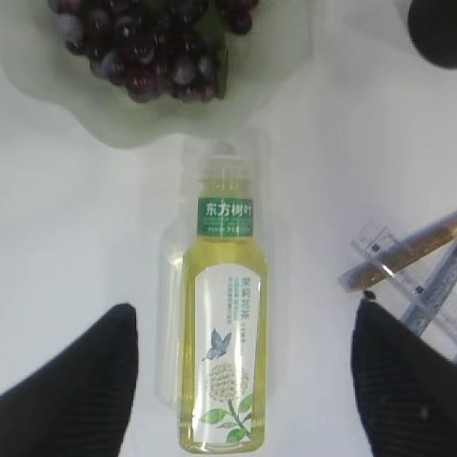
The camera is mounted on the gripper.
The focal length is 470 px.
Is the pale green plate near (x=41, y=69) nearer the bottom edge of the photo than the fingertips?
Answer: no
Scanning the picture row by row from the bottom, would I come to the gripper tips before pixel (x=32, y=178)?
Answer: yes
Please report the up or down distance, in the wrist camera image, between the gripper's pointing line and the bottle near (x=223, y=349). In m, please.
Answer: 0.122 m down
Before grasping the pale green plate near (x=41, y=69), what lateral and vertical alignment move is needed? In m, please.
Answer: 0.137 m left / 0.049 m up
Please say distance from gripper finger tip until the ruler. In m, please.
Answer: 0.329 m
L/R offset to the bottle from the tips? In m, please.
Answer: 0.013 m left
